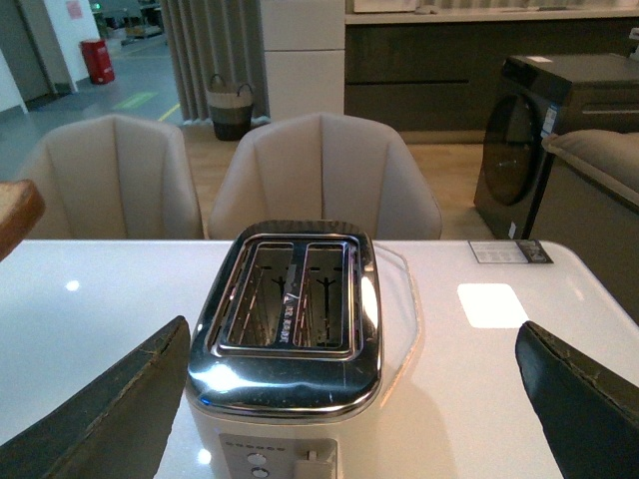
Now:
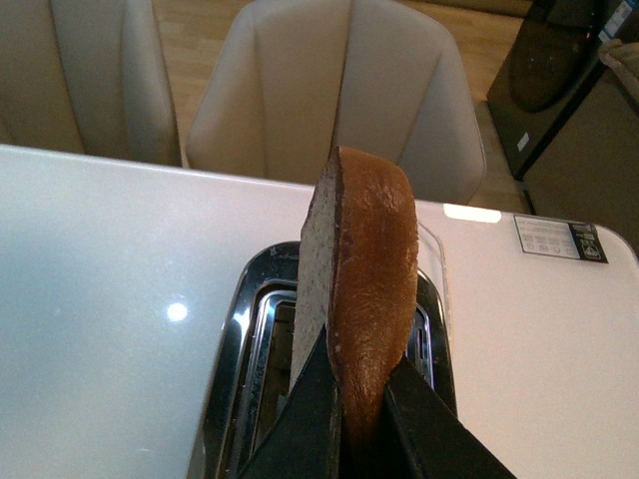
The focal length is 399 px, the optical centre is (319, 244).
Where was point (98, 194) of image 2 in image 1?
[143, 260]
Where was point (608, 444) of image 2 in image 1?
hidden
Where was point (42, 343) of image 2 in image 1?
[98, 349]
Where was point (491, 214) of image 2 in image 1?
[449, 242]
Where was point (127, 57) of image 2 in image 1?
[166, 176]
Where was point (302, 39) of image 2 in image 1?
[287, 147]
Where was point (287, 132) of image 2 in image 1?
[285, 215]
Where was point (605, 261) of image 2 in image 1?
[550, 262]
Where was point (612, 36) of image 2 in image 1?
[549, 132]
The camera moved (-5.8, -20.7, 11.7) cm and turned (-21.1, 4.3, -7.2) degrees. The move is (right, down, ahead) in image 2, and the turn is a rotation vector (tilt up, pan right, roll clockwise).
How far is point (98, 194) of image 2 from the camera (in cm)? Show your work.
Same point in image 1: (143, 260)
Lens distortion: small
Corrected for the turn = (143, 260) rotated by (21.1, -4.3, 7.2) degrees = (101, 78)
Disparity in y = 78 - 194 = -116 px
Pixels from centre = 78 - 244 = -166 px
Depth = (focal length * move down - pixels from centre * move ahead) / disparity = (399 * (-20.7) - (-166) * 11.7) / (-116) = (-8259.3 - (-1942.2)) / (-116) = -6317.1 / (-116) = 54.5 cm
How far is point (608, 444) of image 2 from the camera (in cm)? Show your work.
Same point in image 1: hidden, so can't triangulate
Depth ~ 44.0 cm
